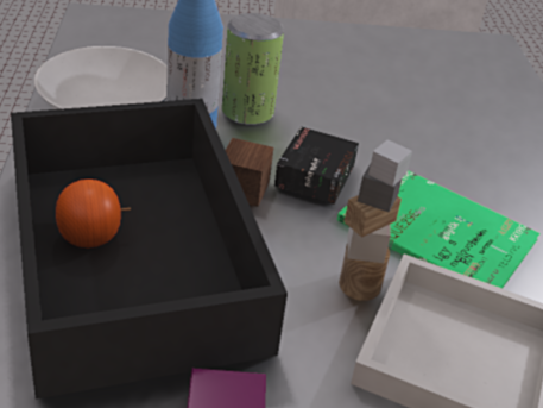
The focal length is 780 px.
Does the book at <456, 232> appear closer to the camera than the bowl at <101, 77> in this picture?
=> yes
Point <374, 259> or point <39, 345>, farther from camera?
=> point <374, 259>
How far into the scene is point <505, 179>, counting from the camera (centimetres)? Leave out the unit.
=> 91.6
